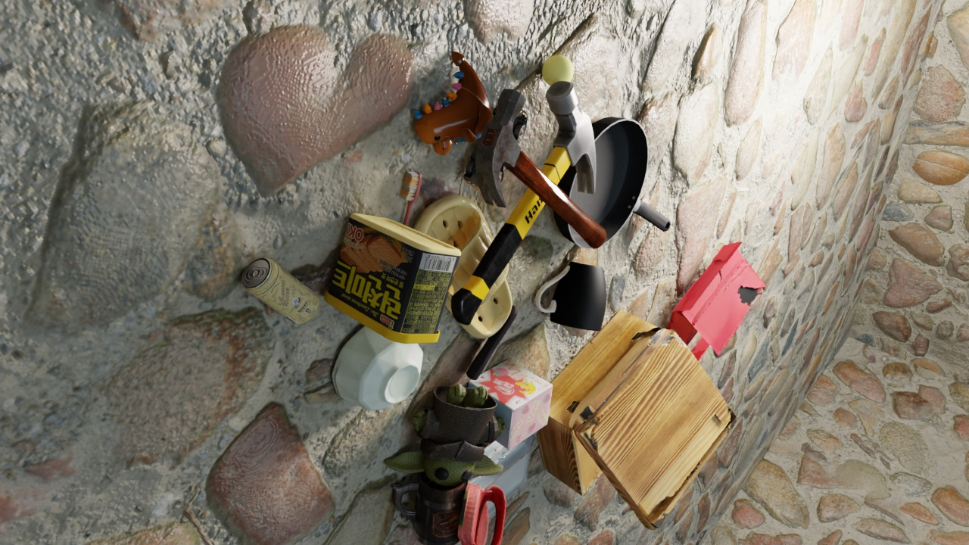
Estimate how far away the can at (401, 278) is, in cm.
73.9
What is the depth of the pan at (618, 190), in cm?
111.6
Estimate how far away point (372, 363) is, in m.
0.81
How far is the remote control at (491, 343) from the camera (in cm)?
101.3
